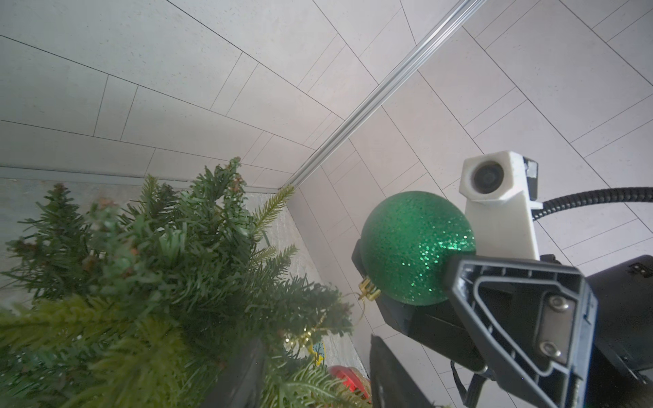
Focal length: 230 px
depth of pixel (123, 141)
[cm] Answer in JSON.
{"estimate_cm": 42.5}
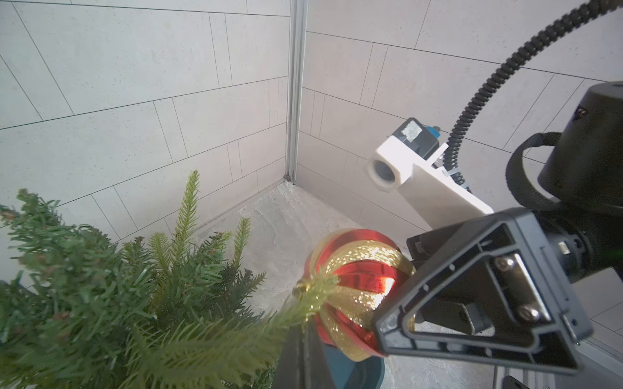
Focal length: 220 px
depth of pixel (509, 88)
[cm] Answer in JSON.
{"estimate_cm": 40.3}
